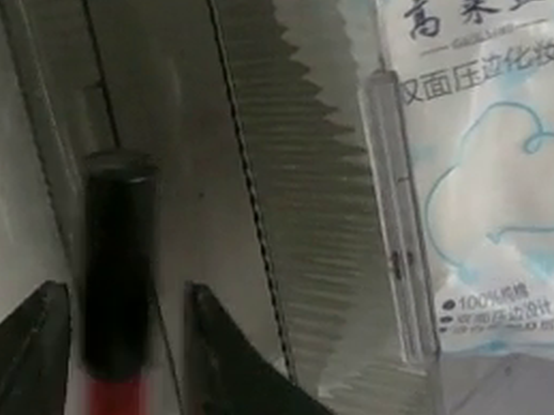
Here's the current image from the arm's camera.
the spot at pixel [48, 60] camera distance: 0.27m.
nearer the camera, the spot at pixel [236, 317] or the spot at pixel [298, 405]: The spot at pixel [298, 405].
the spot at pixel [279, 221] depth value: 0.23m.
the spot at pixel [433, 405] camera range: 0.21m.
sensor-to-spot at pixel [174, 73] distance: 0.24m.
